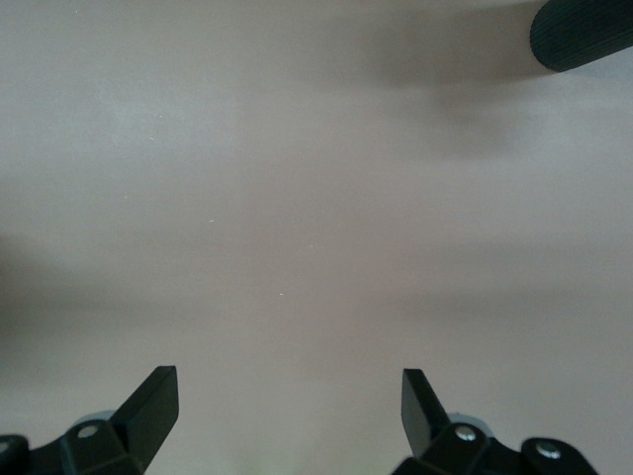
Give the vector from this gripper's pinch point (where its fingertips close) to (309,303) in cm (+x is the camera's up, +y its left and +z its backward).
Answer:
(-3.9, 0.4, -42.6)

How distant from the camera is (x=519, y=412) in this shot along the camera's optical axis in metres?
0.619

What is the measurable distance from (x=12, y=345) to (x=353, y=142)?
630 mm

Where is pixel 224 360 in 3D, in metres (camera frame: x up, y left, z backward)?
(-0.195, 0.152, -0.611)

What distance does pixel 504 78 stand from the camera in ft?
1.714

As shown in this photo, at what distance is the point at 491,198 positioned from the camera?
0.554 meters

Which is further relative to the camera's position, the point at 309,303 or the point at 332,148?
the point at 309,303

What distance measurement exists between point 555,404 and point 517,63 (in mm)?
528

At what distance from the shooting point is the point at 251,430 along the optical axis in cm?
63.5

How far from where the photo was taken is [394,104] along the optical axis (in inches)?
20.93

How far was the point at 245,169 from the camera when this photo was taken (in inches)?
21.75

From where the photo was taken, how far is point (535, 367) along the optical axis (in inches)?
23.72

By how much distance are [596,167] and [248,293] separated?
0.541m

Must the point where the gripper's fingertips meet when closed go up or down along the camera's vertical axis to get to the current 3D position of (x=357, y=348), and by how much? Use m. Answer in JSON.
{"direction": "down", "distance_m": 0.113}

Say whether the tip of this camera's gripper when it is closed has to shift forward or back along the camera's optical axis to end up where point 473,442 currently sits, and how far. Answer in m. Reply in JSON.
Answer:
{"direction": "back", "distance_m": 0.064}

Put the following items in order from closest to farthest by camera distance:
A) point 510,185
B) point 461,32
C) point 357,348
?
1. point 461,32
2. point 510,185
3. point 357,348

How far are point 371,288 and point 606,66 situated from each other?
0.445 m

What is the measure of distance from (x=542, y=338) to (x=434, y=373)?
0.175 m

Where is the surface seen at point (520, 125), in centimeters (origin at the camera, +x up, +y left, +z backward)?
(16.0, -28.3, -53.4)

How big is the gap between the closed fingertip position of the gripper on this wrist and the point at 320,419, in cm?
52.1

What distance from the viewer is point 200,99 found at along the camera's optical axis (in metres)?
0.535

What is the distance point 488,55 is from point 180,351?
2.068 ft

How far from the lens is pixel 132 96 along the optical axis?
1.756 ft

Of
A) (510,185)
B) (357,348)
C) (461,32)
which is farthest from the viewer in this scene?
(357,348)

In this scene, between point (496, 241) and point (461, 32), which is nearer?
point (461, 32)

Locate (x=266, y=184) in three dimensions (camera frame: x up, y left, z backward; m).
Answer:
(0.079, 0.076, -0.556)
